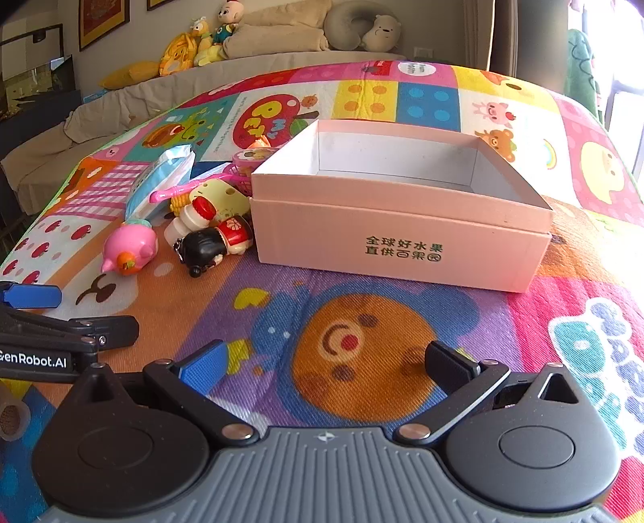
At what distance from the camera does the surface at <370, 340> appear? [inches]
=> 6.4
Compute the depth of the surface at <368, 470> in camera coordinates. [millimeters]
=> 45
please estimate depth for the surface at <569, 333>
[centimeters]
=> 15.2
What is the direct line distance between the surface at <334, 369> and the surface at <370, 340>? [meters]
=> 0.028
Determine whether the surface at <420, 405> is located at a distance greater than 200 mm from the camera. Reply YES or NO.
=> NO
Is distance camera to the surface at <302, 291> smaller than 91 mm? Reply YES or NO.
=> NO
